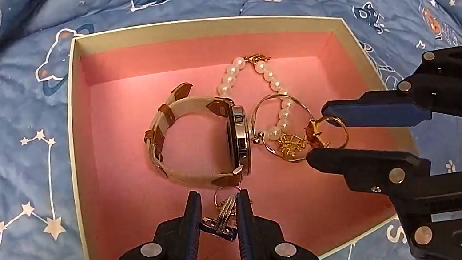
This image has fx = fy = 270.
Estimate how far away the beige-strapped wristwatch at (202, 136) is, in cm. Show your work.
Real size ~ 5.6 cm
Edges: (185, 185), (217, 97)
Size in the image = sqrt((217 - 185)**2 + (185 - 97)**2) = 94 px
Depth = focal length * real size / size in the image = 270 * 5.6 / 94 = 16.1 cm
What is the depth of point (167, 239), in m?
0.088
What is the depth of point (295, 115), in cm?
19.8
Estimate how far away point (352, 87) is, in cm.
19.9
